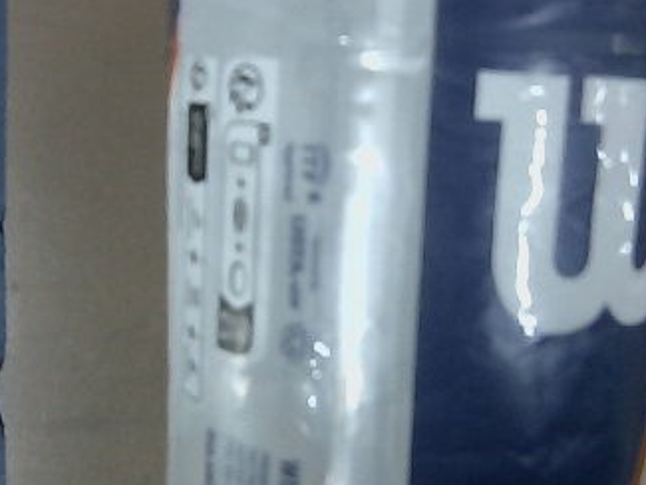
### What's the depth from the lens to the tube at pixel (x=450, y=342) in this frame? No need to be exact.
109 millimetres

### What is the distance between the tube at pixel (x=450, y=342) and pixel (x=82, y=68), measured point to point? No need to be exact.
97 millimetres

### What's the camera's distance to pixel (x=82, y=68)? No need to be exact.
170 millimetres

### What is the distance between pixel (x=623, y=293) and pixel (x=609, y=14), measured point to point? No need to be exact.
34 millimetres

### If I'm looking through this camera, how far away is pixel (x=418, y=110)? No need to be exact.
104 millimetres

